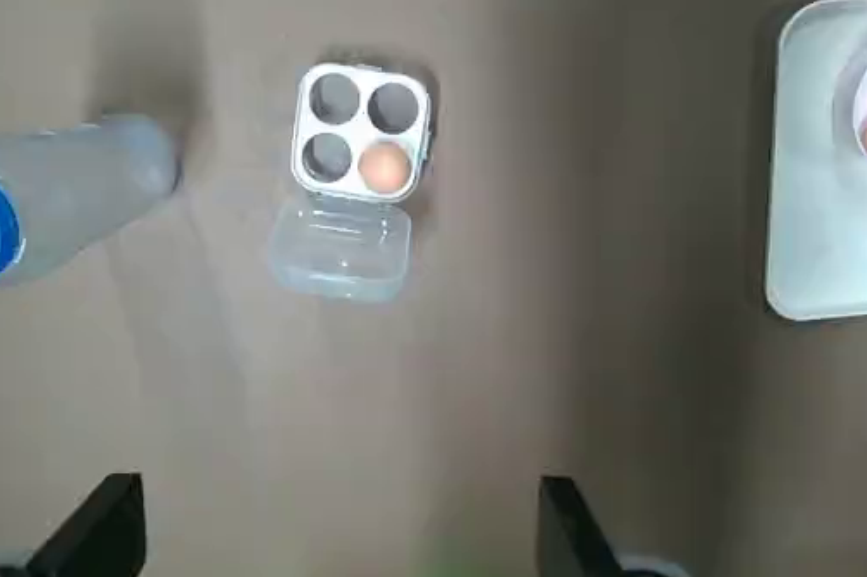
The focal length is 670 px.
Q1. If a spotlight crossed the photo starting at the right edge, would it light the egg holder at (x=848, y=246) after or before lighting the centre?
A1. before

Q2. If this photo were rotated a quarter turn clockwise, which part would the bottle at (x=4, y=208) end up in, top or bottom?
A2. top

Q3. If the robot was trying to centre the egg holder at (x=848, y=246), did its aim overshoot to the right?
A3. no

